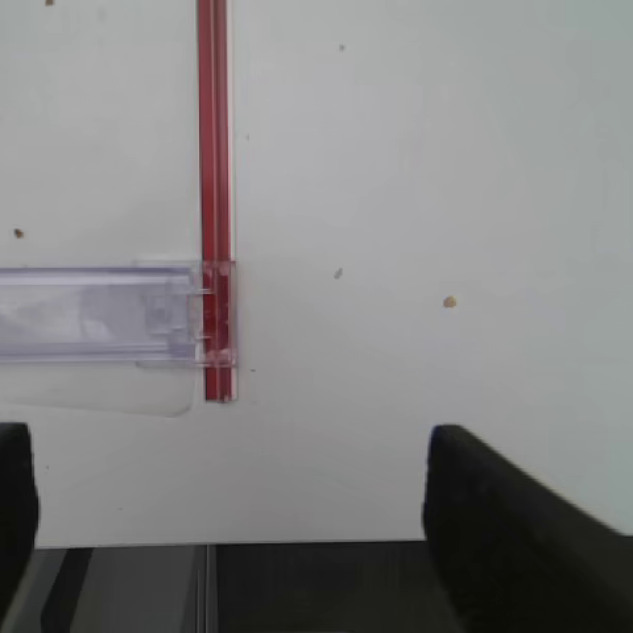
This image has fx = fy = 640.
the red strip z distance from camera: 226 millimeters
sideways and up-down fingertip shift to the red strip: left: 5 millimeters, up: 34 millimeters
